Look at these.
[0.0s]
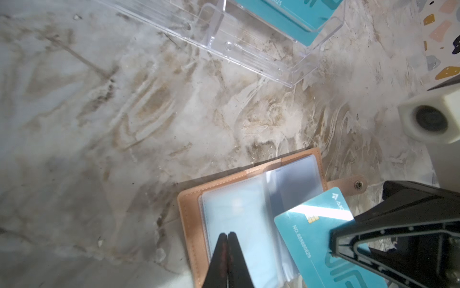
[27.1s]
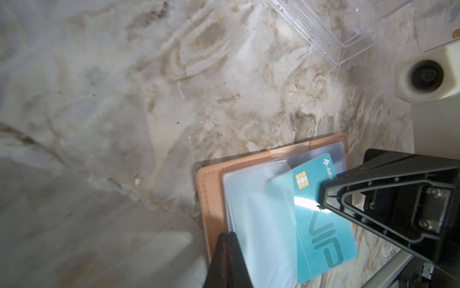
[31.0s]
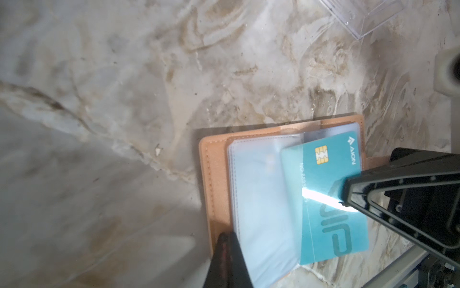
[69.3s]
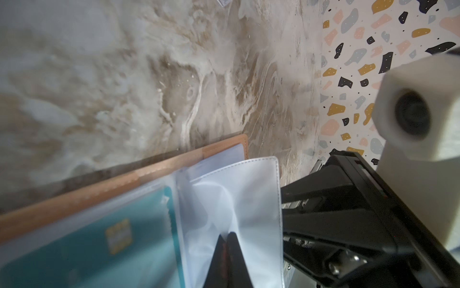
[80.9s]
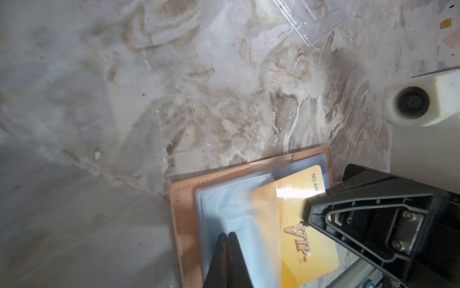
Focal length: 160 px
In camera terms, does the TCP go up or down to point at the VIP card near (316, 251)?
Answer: down
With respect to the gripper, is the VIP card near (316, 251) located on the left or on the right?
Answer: right
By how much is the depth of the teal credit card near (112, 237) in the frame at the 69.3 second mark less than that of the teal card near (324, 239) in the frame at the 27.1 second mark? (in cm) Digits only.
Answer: 6.3
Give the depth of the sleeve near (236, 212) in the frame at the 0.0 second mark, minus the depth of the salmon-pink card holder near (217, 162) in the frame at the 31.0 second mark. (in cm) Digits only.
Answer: 3.3
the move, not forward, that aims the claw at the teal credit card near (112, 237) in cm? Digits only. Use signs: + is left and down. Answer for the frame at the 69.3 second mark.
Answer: (+4.4, -3.1)
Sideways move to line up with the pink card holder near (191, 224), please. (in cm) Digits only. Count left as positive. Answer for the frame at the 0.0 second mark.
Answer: +2.4
